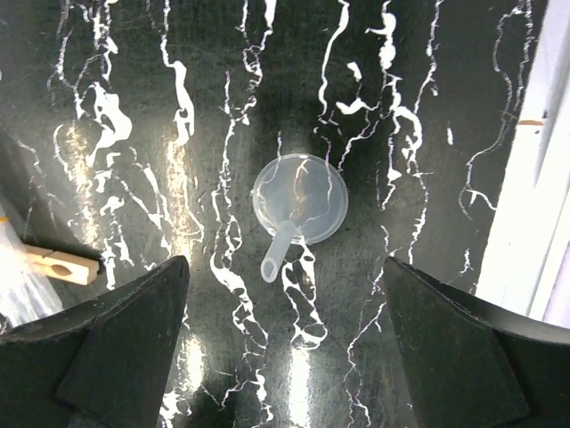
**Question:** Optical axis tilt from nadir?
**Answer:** 21 deg

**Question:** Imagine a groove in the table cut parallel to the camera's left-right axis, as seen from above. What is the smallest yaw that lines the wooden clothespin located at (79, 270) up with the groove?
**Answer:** 9 deg

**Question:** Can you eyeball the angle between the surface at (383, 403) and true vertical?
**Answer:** 90 deg

